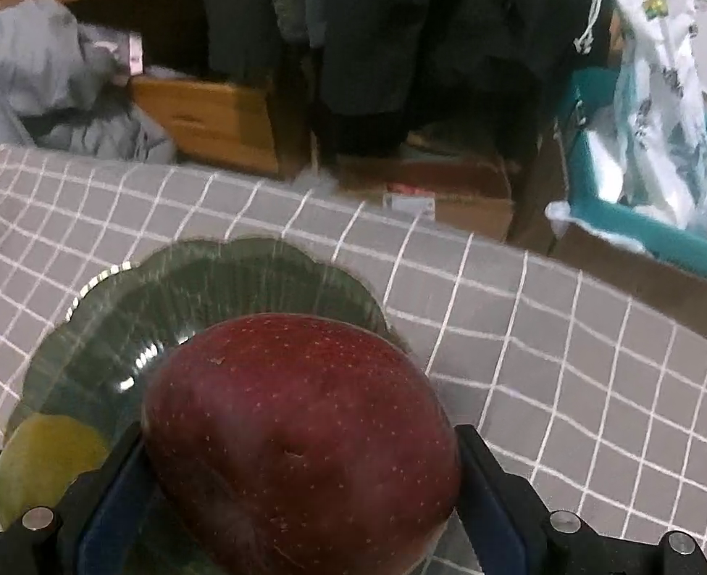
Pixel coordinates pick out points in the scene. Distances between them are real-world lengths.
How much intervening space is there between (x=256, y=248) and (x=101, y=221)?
0.569 ft

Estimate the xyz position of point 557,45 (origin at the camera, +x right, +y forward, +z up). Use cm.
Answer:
(23.4, 40.9, 27.0)

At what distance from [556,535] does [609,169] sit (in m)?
0.486

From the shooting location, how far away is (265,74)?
68.0 cm

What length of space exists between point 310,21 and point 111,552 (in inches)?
20.43

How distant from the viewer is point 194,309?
28.7cm

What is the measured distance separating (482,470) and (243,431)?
0.179ft

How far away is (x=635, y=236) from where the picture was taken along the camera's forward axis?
378 mm

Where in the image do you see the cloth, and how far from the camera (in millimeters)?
(574, 354), 251 millimeters

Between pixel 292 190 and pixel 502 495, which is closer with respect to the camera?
pixel 502 495

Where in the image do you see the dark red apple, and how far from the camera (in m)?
(301,456), 0.076 m

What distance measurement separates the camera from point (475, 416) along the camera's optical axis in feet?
0.752

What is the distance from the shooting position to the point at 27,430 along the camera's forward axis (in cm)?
15.2

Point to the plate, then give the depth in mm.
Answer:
(80, 347), 251 mm

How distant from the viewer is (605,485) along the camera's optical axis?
21.5cm

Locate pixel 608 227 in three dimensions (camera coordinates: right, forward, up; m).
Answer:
(0.251, 0.385, 0.061)

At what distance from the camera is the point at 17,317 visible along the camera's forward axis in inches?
11.75

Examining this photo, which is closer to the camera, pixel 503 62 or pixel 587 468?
pixel 587 468

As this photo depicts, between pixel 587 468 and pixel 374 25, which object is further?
pixel 374 25

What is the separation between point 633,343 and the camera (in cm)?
25.6
